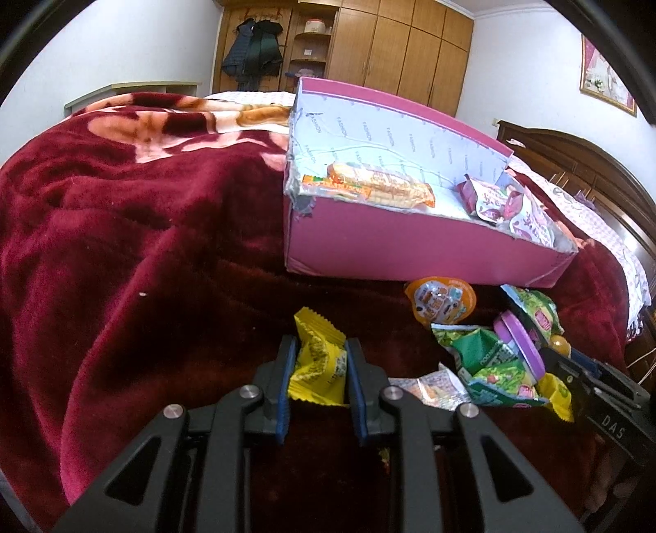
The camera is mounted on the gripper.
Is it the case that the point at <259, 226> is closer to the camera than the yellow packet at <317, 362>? No.
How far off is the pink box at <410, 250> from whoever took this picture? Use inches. Depth: 4.7 in.
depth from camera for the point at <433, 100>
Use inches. About 84.8 in.
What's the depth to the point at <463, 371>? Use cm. 11.2 cm from the camera.
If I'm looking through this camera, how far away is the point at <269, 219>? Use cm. Estimated at 15.7 cm.
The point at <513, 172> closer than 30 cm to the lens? No.
